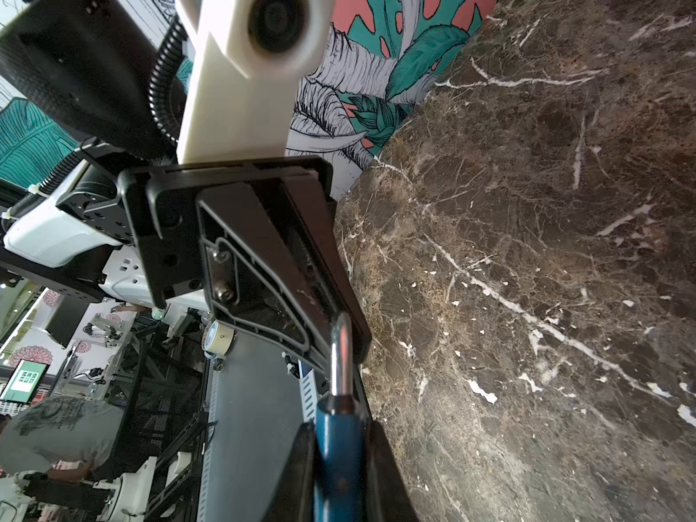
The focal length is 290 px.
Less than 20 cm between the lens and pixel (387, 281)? No
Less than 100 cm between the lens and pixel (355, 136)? Yes
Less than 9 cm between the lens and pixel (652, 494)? No
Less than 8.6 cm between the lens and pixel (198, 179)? No
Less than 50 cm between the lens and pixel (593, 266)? Yes
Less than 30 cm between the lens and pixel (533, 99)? No
